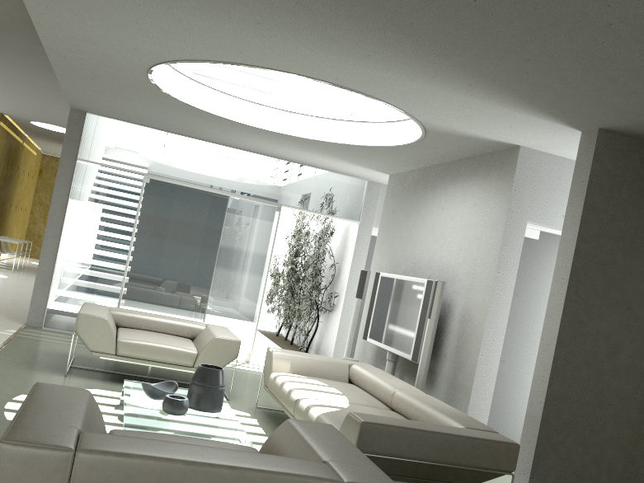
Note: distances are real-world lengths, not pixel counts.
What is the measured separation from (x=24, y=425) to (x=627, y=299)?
13.6 ft

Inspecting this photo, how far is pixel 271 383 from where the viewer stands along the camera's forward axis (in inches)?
242

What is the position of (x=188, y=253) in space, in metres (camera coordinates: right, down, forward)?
(-1.70, 0.15, 9.31)

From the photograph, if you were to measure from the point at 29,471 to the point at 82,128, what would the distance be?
23.6ft

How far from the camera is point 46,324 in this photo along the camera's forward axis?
29.2 ft

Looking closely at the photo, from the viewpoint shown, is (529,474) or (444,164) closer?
(529,474)

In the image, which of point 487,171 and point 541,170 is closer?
point 541,170

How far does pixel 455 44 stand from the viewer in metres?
4.03

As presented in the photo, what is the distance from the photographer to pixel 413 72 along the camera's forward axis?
4714 millimetres

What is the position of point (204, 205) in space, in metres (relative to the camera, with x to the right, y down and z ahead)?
(-1.50, -0.46, 9.35)

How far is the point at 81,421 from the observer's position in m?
2.85

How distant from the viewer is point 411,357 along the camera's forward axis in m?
6.79

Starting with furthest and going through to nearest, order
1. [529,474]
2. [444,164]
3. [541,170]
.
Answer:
[444,164] > [541,170] > [529,474]

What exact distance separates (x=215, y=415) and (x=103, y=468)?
264 cm

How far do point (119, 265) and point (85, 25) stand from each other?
4.43m

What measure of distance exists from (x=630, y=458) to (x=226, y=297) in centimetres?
552

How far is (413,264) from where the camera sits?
7.80 meters

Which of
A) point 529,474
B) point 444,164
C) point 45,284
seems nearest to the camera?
point 529,474

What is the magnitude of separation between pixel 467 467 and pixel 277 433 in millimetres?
1245

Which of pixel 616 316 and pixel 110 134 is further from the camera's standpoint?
pixel 110 134

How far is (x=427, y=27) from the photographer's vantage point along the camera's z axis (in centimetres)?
387

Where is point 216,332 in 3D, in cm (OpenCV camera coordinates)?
(-101, 87, 695)

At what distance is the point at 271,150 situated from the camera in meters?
9.10
